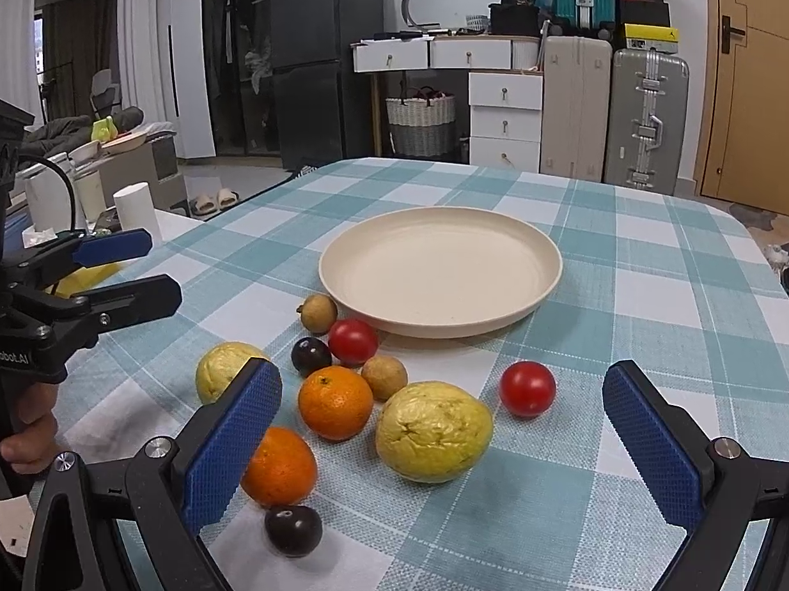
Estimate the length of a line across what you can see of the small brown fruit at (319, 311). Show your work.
Physical size: about 2.9 cm
Edges: (304, 327), (332, 300)
Apparent size = sqrt((332 - 304)^2 + (327 - 300)^2) = 39 px
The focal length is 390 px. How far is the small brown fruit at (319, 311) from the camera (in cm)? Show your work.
Distance from the camera = focal length * physical size / apparent size = 390 * 2.9 / 39 = 29.0 cm
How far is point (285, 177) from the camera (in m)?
2.303
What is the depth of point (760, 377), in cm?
20.9
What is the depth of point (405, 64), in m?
1.802
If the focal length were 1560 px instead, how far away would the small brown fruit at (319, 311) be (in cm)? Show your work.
Distance from the camera = focal length * physical size / apparent size = 1560 * 2.9 / 39 = 116.0 cm
